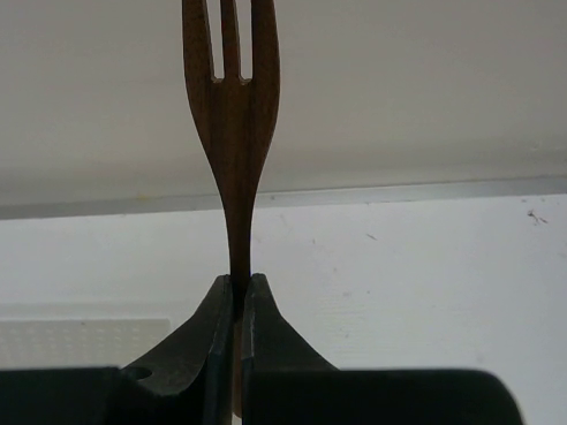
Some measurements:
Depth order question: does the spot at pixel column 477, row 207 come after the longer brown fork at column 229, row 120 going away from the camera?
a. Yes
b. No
a

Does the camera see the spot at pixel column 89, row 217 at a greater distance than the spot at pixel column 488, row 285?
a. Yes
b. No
a

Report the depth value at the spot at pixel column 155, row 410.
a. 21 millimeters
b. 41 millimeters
b

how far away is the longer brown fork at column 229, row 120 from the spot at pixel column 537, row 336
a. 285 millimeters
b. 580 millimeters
a

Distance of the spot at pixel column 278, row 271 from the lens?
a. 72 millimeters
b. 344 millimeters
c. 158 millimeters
b

